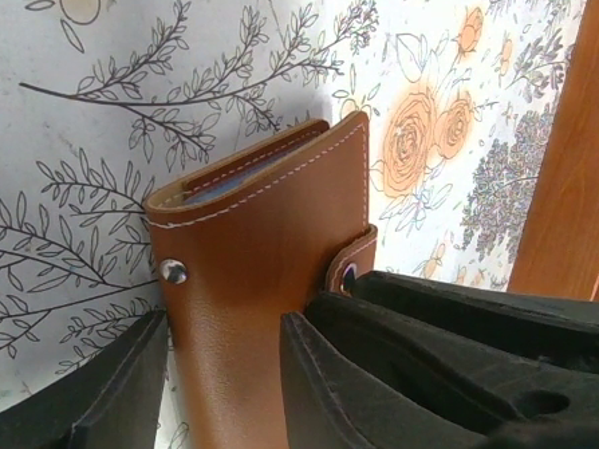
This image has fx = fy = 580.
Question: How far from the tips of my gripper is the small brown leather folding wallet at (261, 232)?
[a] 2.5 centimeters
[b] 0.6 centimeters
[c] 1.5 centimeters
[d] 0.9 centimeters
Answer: a

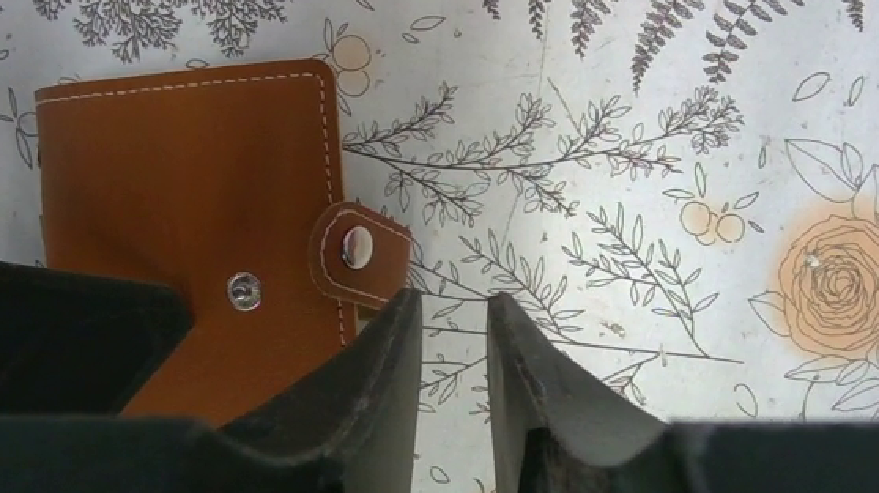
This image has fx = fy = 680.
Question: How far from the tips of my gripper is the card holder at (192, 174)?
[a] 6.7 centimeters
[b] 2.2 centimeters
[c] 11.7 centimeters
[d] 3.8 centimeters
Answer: a

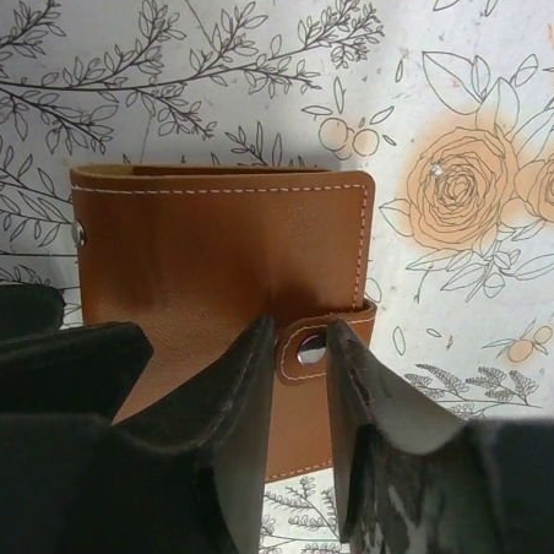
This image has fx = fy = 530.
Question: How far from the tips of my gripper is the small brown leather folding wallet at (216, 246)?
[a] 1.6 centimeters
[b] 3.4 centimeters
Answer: b

